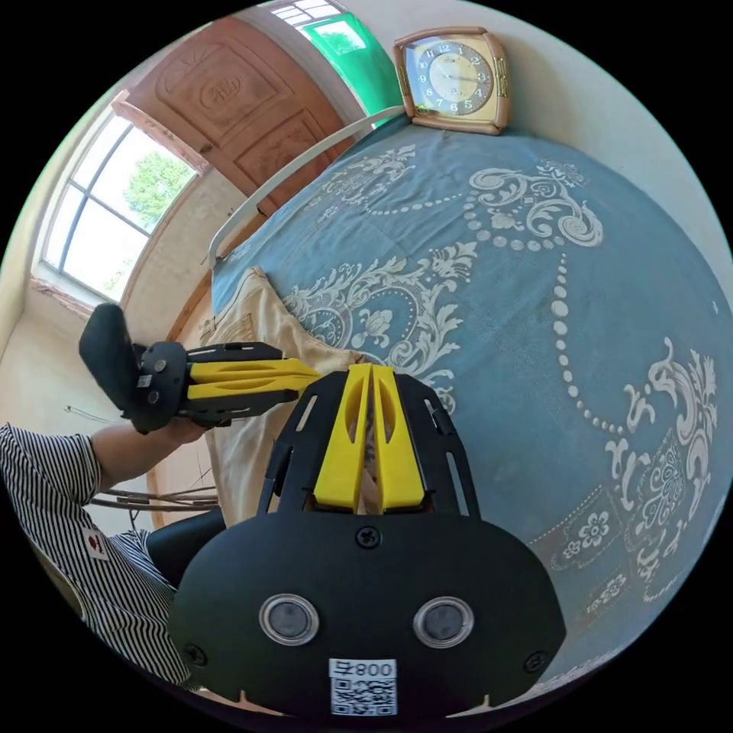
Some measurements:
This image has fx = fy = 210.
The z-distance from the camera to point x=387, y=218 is 399 millimetres.
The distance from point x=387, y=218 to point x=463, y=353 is 352 millimetres.
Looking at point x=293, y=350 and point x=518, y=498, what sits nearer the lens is point x=518, y=498.
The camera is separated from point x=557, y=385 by 201 millimetres.
